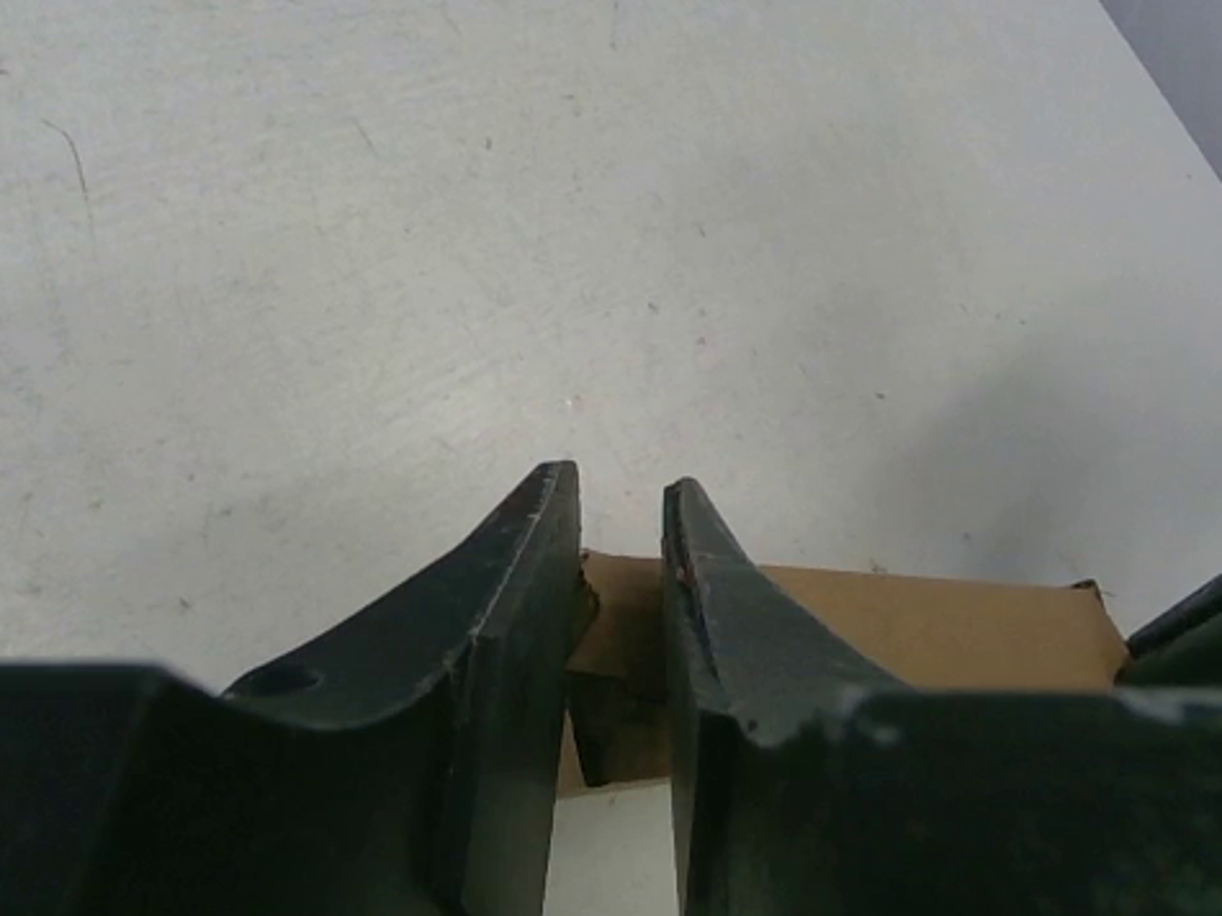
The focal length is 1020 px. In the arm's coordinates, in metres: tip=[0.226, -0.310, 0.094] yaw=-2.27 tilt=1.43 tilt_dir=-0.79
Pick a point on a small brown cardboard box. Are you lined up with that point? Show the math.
Small brown cardboard box: pixel (940, 631)
Spot straight below the gripper: (404, 624)
Offset right in the image: about 0.070 m
Offset up in the image: about -0.008 m
Image right, in the arm's axes = (cos(yaw), sin(yaw)) = (cos(-2.27), sin(-2.27)) = (-0.644, -0.765)
Image up, in the arm's axes = (-sin(yaw), cos(yaw)) = (0.765, -0.644)
Move = offset right * image right + offset up * image up = 0.070 * (-0.644, -0.765) + (-0.008) * (0.765, -0.644) = (-0.051, -0.048) m
Target = tip + move = (0.226, -0.310) + (-0.051, -0.048) = (0.175, -0.358) m
Distance to move = sqrt((-0.051)^2 + (-0.048)^2) = 0.070 m
Lined up (within 0.02 m)? 0.070 >= 0.02, so no
